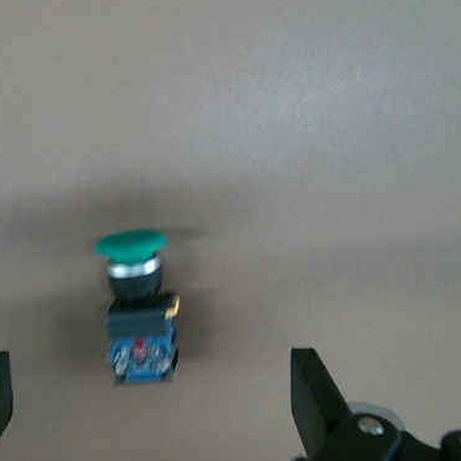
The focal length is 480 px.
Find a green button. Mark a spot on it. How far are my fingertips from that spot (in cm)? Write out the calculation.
Where the fingertips would meet: pixel (150, 358), depth ≈ 16.4 cm
Green button: pixel (128, 247), depth ≈ 25.7 cm
Ahead = object depth − fingertip depth = 25.7 − 16.4 = 9.3 cm
Right of the fingertips ≈ -1.8 cm
Down from the fingertips ≈ -2.6 cm
Distance = √(ahead² + right² + down²) = √(9.3² + (-1.8)² + (-2.6)²) = 9.8 cm
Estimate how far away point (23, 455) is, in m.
0.29
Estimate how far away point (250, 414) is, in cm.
28.2
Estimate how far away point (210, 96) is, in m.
0.27
